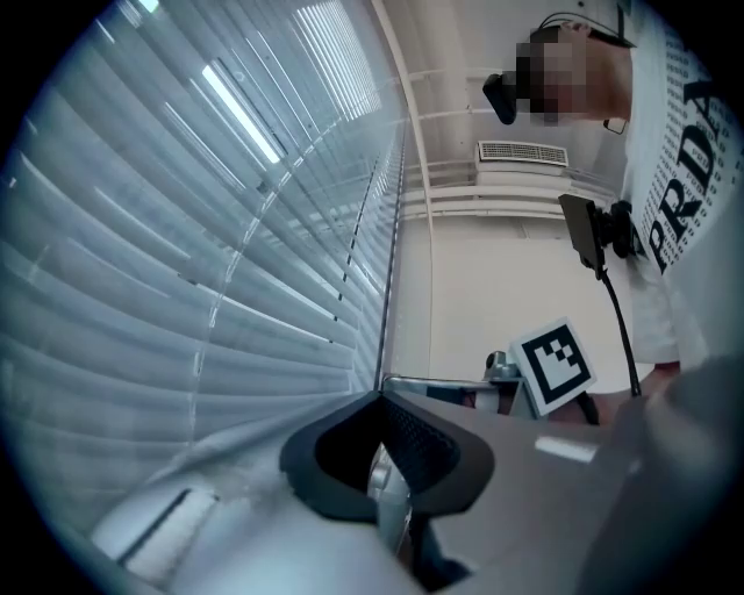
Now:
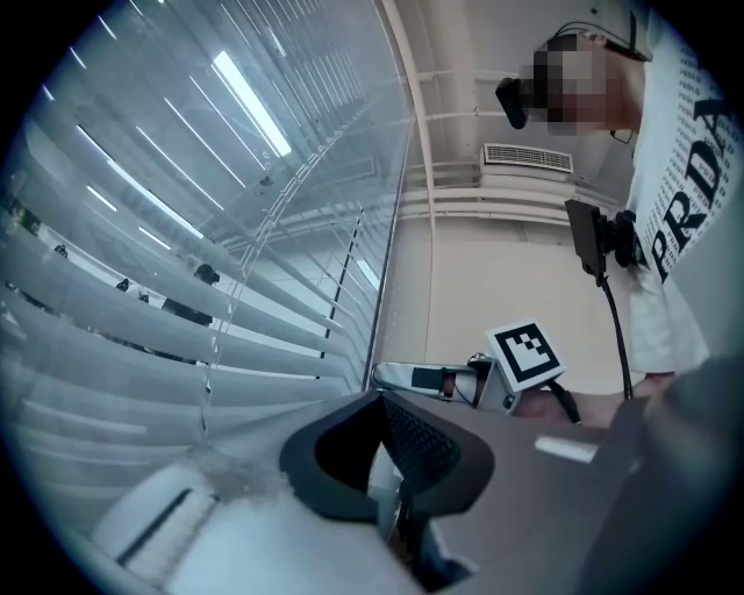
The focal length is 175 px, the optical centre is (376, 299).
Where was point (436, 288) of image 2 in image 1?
[437, 289]
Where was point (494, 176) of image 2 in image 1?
[490, 173]
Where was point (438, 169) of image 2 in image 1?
[434, 168]
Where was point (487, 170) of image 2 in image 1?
[483, 167]
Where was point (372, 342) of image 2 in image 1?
[381, 348]
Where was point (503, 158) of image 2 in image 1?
[498, 155]
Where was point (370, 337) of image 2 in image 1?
[379, 343]
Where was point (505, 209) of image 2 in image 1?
[502, 206]
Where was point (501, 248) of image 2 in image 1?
[501, 245]
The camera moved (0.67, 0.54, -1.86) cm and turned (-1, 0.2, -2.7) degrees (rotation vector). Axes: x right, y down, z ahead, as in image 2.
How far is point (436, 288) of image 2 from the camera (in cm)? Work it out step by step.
Match in image 1: (437, 289)
Lens distortion: small
Without the rotation = (437, 289) rotated by (1, -0.2, 2.7) degrees = (437, 289)
Parallax in x = 437 − 436 = 1 px, too small to triangulate
Depth by eye ≈ 159.5 cm
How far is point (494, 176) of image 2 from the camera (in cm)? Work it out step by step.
Match in image 1: (490, 173)
Lens distortion: too large to triangulate
Depth by eye ≈ 120.3 cm
